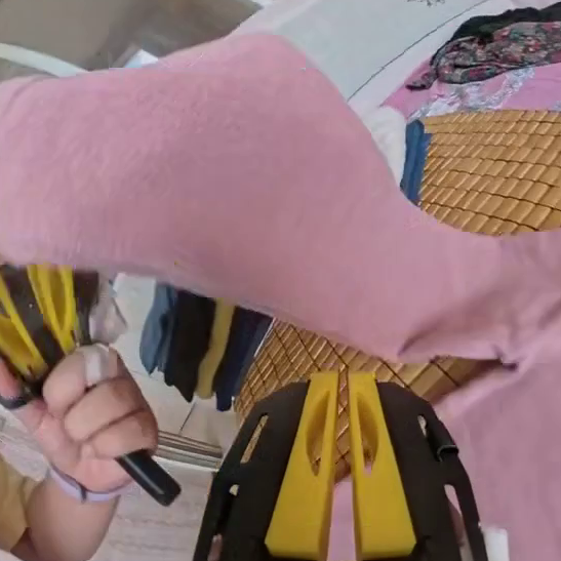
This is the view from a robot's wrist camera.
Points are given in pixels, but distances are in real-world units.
A straight line from the spot at pixel [167, 374] to the spot at pixel [476, 384] would be 61.9 centimeters long.
The estimated depth of the spot at pixel [541, 550] from the camera is 9.2 centimeters.
Between the spot at pixel [386, 479] and the spot at pixel [497, 387], the lens is nearest to the spot at pixel [386, 479].
The estimated depth of the spot at pixel [303, 369] from the camera is 49.5 centimeters.
